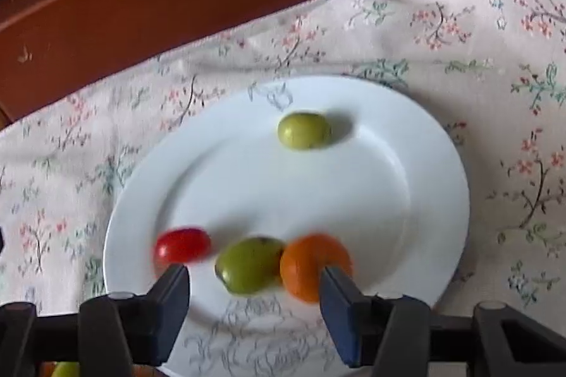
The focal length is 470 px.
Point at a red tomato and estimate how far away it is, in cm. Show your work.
Pixel: (182, 245)
Endpoints: (154, 253), (210, 238)
Size in pixels = √((210 − 154)² + (253 − 238)²) = 58 px
Physical size ≈ 3.2 cm
Depth = focal length × physical size ÷ size in pixels = 470 × 3.2 ÷ 58 = 25.9 cm
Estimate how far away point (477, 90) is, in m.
0.266
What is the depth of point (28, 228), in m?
0.329
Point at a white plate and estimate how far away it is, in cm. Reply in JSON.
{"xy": [389, 188], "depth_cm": 24.2}
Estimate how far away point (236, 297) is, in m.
0.231
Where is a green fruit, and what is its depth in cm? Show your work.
Pixel: (249, 265)
Endpoints: (220, 280), (284, 248)
Size in pixels = √((284 − 220)² + (280 − 248)²) = 72 px
Physical size ≈ 3.4 cm
Depth = focal length × physical size ÷ size in pixels = 470 × 3.4 ÷ 72 = 22.2 cm
